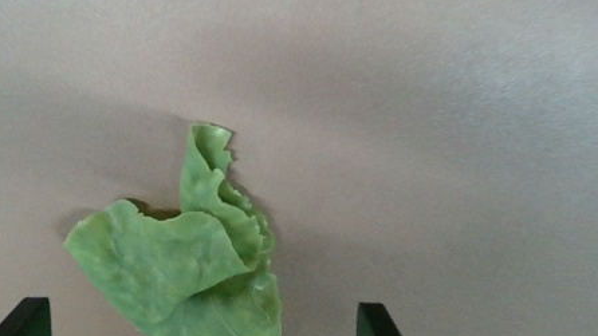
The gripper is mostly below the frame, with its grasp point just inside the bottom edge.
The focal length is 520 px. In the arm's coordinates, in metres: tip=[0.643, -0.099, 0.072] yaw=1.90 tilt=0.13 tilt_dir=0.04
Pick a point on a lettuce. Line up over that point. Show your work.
Lettuce: pixel (195, 279)
Going straight down, the gripper lands at: (218, 246)
Gap right in the picture: about -0.011 m
Gap up in the picture: about -0.017 m
Picture right, in the arm's axes = (cos(yaw), sin(yaw)) = (cos(1.90), sin(1.90)) = (-0.323, 0.946)
Picture up, in the arm's axes = (-sin(yaw), cos(yaw)) = (-0.946, -0.323)
Move = gap right * picture right + gap up * picture up = -0.011 * (-0.323, 0.946) + (-0.017) * (-0.946, -0.323) = (0.020, -0.005) m
Goal = tip + move = (0.643, -0.099) + (0.020, -0.005) = (0.663, -0.104) m
Length of the move = sqrt(0.020^2 + (-0.005)^2) = 0.021 m
Lined up to begin with (within 0.02 m)? 0.021 >= 0.02, so no
